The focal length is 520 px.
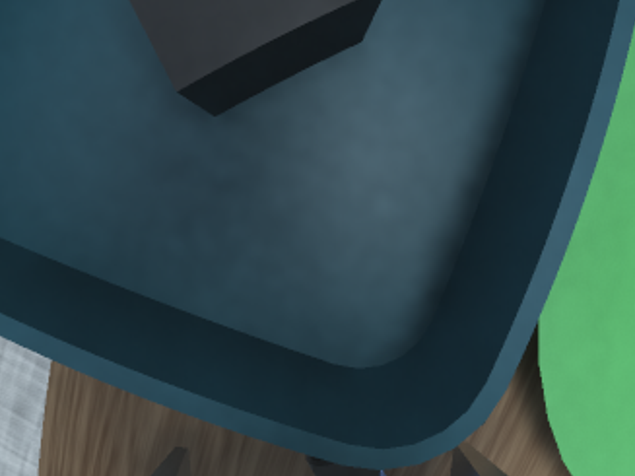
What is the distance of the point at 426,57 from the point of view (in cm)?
13.2

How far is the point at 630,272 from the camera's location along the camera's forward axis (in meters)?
0.139

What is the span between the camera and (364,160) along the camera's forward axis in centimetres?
13.5

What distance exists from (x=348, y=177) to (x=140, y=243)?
0.191 ft

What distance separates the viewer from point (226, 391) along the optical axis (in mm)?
101

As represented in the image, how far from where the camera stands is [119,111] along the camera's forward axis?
5.18 inches

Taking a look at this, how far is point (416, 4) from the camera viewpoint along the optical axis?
131 millimetres

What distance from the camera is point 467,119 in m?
0.135

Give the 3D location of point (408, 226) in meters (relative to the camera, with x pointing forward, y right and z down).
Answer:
(0.138, 0.024, -0.003)

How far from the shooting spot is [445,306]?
135 mm

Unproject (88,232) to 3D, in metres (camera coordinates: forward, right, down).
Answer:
(0.135, -0.063, -0.002)
